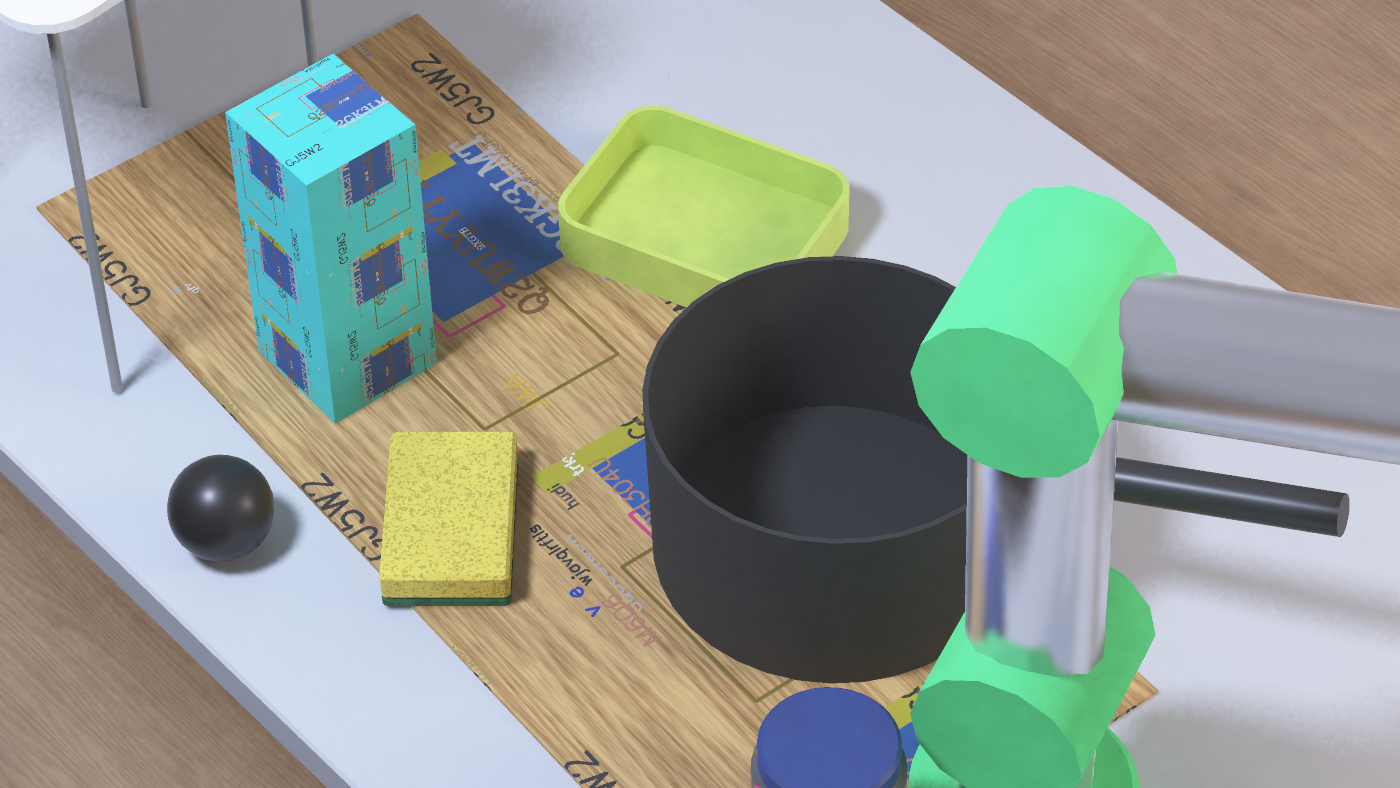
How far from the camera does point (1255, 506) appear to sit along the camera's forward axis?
6.180 feet

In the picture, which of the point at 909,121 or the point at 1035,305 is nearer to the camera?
the point at 1035,305

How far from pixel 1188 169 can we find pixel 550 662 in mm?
1287

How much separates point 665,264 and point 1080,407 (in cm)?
57.0

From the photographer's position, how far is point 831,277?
2037 mm

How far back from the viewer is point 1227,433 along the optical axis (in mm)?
1648

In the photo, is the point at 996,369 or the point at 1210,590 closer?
the point at 996,369

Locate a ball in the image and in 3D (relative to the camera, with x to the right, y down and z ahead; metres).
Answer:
(220, 508), at (-0.251, 0.060, 2.005)

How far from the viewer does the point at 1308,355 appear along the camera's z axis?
1.626m

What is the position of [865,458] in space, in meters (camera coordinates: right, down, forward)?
(0.090, 0.035, 2.081)

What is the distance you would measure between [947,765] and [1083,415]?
0.911 feet

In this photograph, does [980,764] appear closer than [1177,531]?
Yes

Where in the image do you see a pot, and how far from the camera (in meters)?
(842, 459), 2.080 meters

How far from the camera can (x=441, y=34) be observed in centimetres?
232.7

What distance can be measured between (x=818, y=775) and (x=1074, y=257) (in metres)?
0.301

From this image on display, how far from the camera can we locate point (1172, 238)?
2.202 meters

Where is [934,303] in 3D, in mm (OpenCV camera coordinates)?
(124, -48, 2028)

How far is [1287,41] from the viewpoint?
10.652 feet

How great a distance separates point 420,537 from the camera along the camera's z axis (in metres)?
2.020
